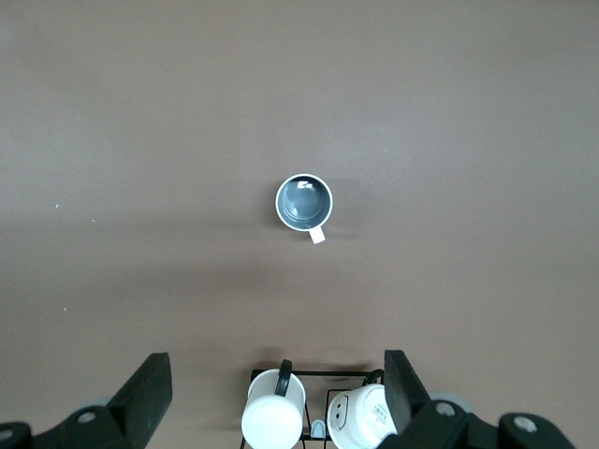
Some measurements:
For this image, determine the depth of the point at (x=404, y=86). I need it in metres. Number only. 0.591
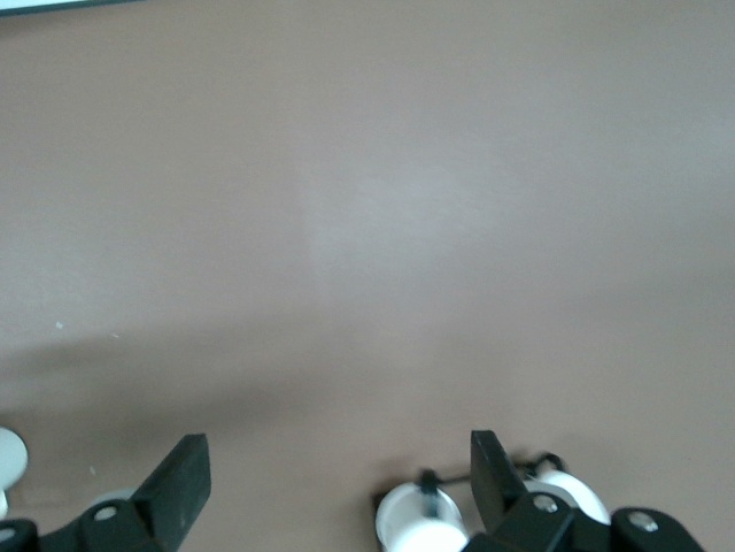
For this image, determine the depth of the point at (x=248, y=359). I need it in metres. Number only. 0.559
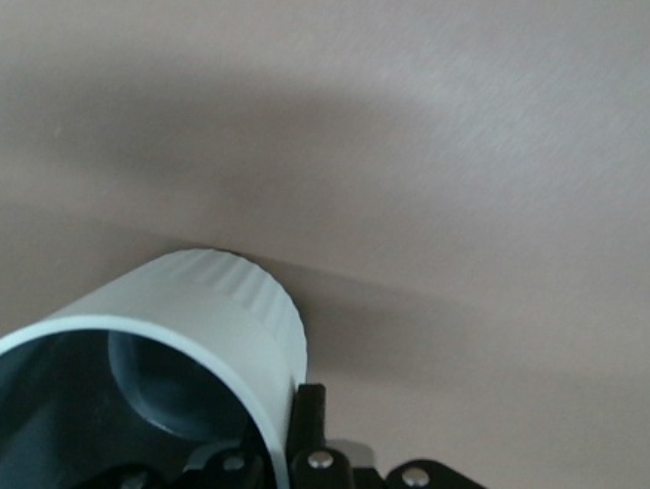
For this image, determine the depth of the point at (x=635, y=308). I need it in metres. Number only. 0.207
